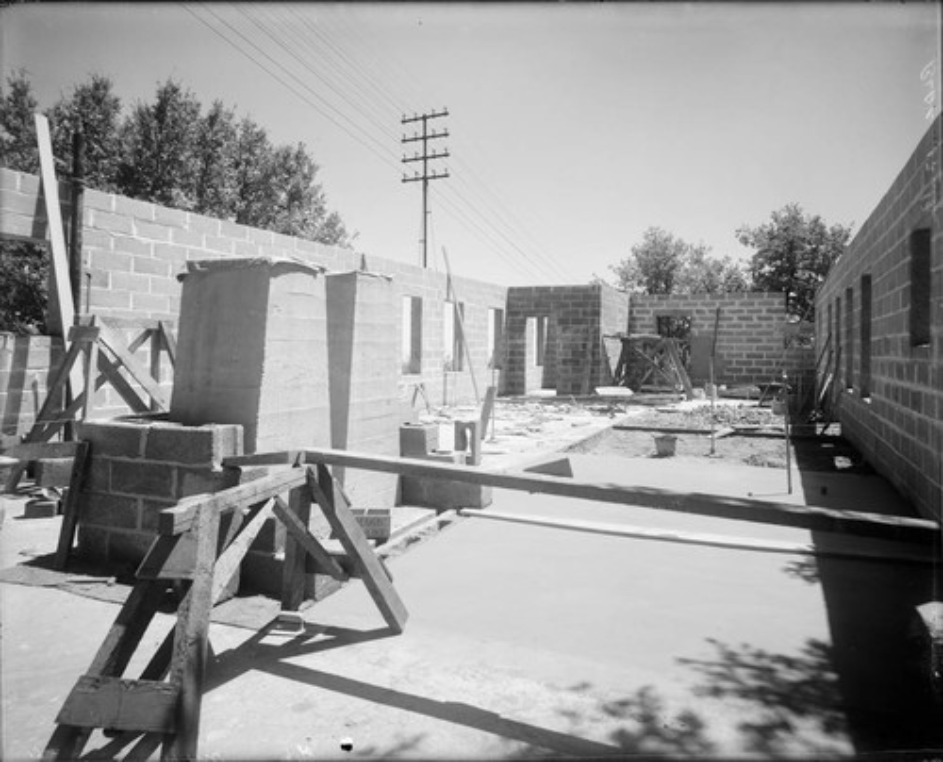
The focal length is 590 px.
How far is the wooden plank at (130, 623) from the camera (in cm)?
208.0
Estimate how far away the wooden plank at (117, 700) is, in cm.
187.5
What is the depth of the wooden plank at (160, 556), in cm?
211.9
